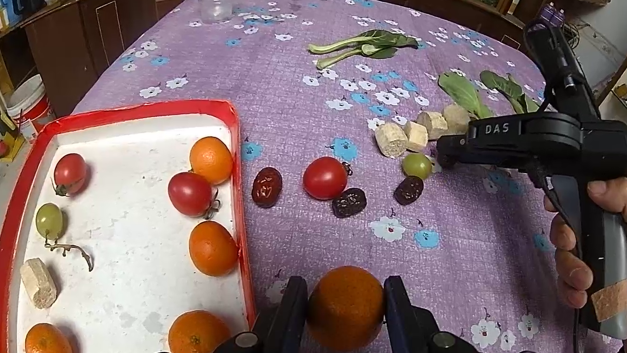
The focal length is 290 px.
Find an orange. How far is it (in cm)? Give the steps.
Pixel: (344, 315)
Endpoints: (309, 299), (382, 317)
Apparent size = √((382 − 309)² + (317 − 299)²) = 75 px
Actual size ≈ 2.9 cm
Distance = focal length × actual size ÷ apparent size = 290 × 2.9 ÷ 75 = 11.2 cm
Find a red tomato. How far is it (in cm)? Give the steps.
Pixel: (325, 178)
Endpoints: (310, 194), (341, 162)
Apparent size = √((341 − 310)² + (194 − 162)²) = 45 px
Actual size ≈ 3.2 cm
Distance = focal length × actual size ÷ apparent size = 290 × 3.2 ÷ 45 = 20.6 cm
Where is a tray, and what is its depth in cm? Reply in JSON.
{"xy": [120, 309], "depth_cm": 13.9}
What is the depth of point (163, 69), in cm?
28.6
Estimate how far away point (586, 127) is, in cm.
12.5
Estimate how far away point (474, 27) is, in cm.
118.3
